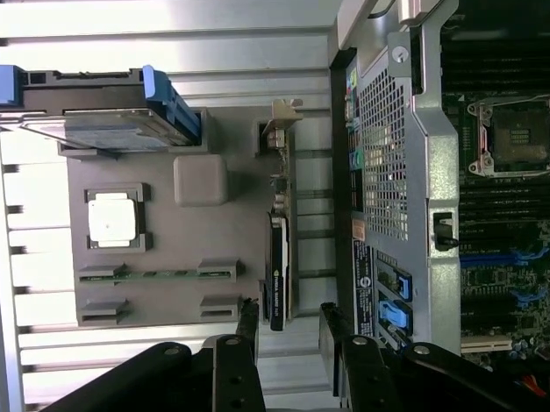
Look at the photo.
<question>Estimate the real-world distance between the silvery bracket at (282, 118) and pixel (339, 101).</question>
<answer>About 12.8 cm, straight-line.</answer>
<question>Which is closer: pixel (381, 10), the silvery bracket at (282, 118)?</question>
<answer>Should be the silvery bracket at (282, 118).</answer>
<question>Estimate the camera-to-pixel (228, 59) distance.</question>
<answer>Maybe 33.6 cm.</answer>
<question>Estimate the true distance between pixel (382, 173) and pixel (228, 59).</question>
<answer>Approximately 19.3 cm.</answer>
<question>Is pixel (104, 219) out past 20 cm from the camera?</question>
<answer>yes</answer>
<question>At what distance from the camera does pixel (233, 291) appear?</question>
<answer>The camera is 33.7 cm from pixel (233, 291).</answer>
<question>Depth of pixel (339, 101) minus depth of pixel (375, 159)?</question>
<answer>6.4 cm.</answer>
